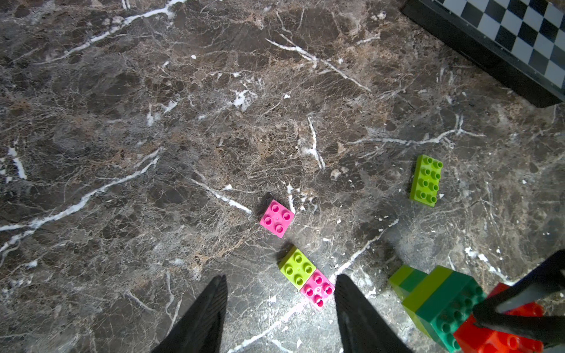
The range from the camera to the long lime brick is 27.8 cm.
Measured left/right from the fingertips, the long lime brick sits 20.9 cm to the right.
